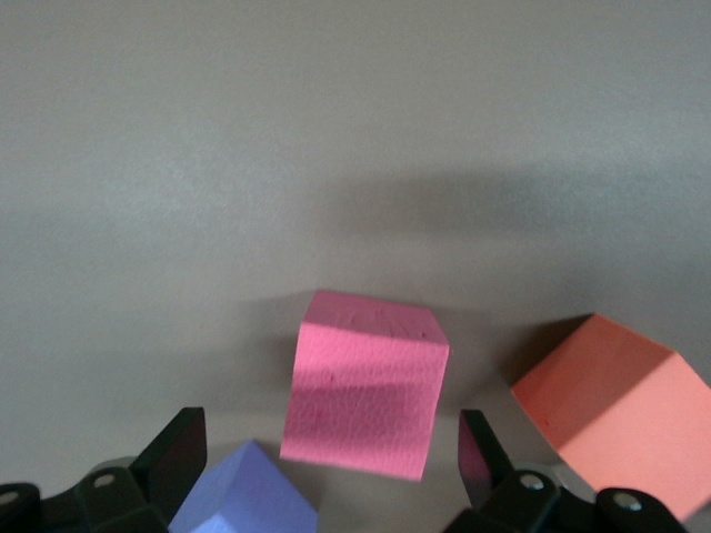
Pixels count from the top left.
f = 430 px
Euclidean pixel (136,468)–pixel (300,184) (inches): 6
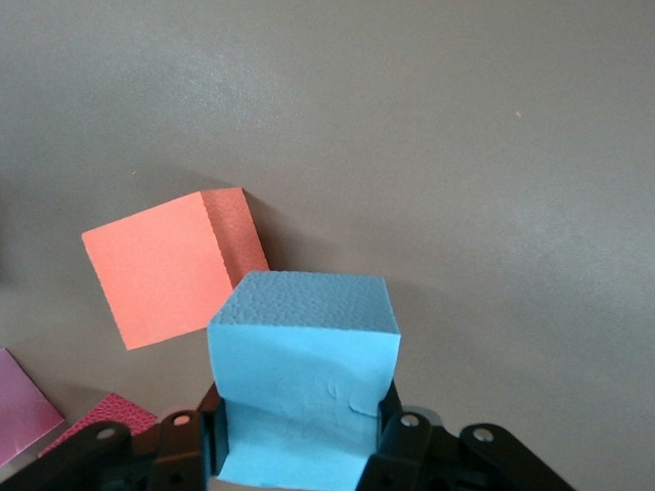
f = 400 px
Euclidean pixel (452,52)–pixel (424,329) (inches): 6
